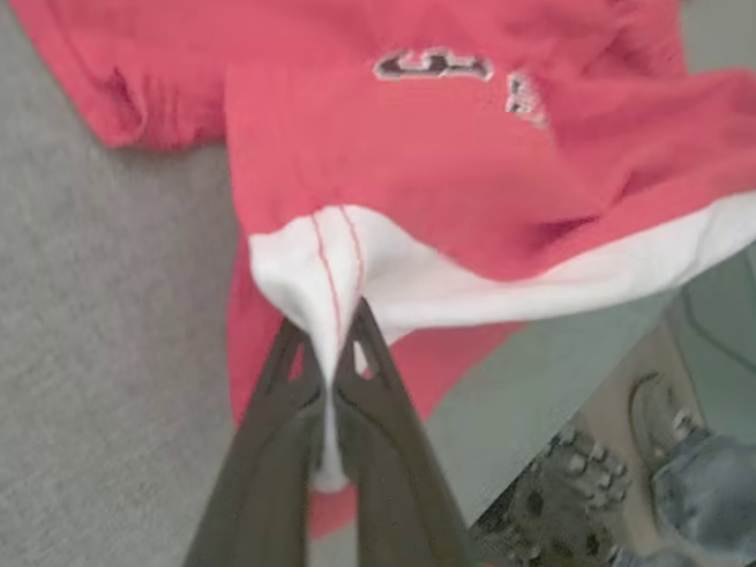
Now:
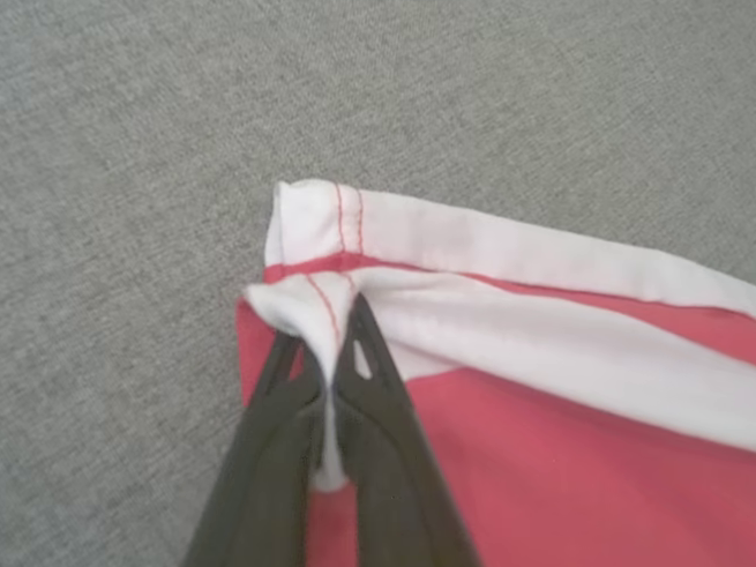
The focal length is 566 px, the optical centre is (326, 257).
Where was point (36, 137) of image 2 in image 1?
out of view
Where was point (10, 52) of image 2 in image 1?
out of view
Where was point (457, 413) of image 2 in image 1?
out of view
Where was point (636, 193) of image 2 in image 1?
out of view
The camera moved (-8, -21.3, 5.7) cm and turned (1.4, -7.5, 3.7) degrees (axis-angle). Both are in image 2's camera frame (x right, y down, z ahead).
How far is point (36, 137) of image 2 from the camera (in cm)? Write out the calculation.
Match in image 1: out of view, so can't triangulate
Estimated depth ≈ 11.1 cm
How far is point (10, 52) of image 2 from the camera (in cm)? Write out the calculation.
Match in image 1: out of view, so can't triangulate
Estimated depth ≈ 11.5 cm
